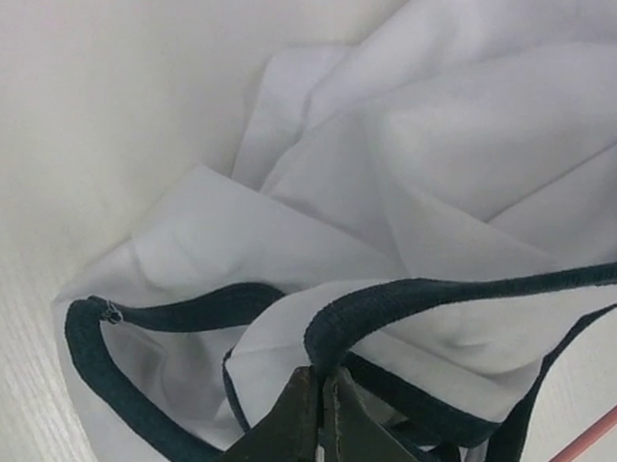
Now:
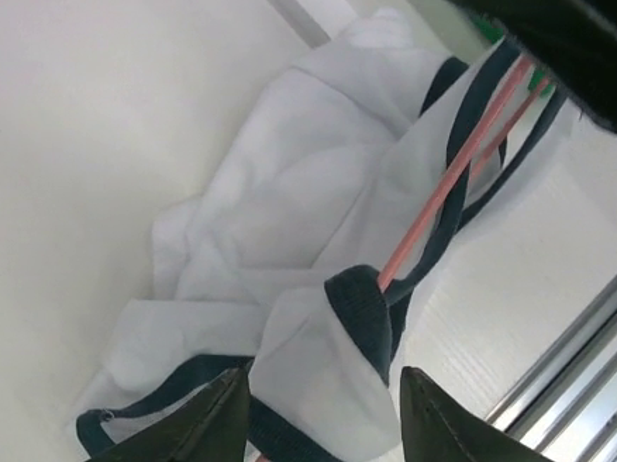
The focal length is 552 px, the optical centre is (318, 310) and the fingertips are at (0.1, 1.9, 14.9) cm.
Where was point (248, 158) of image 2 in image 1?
[451, 11]
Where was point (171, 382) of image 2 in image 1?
[217, 301]
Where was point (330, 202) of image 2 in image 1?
[570, 130]
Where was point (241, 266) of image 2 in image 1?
[392, 181]
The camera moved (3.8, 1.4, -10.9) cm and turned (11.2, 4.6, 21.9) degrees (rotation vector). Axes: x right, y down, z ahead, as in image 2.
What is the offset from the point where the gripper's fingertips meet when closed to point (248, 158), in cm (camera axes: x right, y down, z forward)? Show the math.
In image 1: (451, 11)
Lens distortion: small
With the camera's turn undone = (451, 11) rotated by (-11.2, -4.6, -21.9) degrees = (307, 122)
Disparity in x = 307 - 248 = 59 px
Pixels from centre = 307 - 318 = -11 px
Depth = (focal length × move right - pixels from centre × move ahead) / disparity = (552 × 3.8 - (-11) × (-10.9)) / 59 = (2097.6 - 119.9) / 59 = 1977.7 / 59 = 33.5 cm
Right of the camera = (x - centre x) × depth / focal length = (248 - 318) × 33.5 / 552 = -4.2 cm
Down from the camera = (y - centre y) × depth / focal length = (158 - 310) × 33.5 / 552 = -9.2 cm
From the fingertips = (right, down, depth) - fingertips = (-4.2, -9.2, 33.5) - (0.1, 1.9, 14.9) = (-4.3, -11.1, 18.6) cm
Would the fingertips close on that exact spot? no
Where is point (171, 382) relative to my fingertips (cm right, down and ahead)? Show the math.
In image 1: (217, 301)
Lens distortion: small
With the camera's turn undone = (217, 301) rotated by (-11.2, -4.6, -21.9) degrees = (194, 457)
Disparity in y = 457 - 382 = 75 px
Pixels from centre = 457 - 310 = 147 px
Depth = (focal length × move down - pixels from centre × move ahead) / disparity = (552 × 1.4 - 147 × (-10.9)) / 75 = (772.8 - (-1602.3)) / 75 = 2375.1 / 75 = 31.7 cm
Right of the camera = (x - centre x) × depth / focal length = (171 - 318) × 31.7 / 552 = -8.4 cm
Down from the camera = (y - centre y) × depth / focal length = (382 - 310) × 31.7 / 552 = 4.1 cm
From the fingertips = (right, down, depth) - fingertips = (-8.4, 4.1, 31.7) - (0.1, 1.9, 14.9) = (-8.5, 2.2, 16.8) cm
Would the fingertips close on that exact spot? no
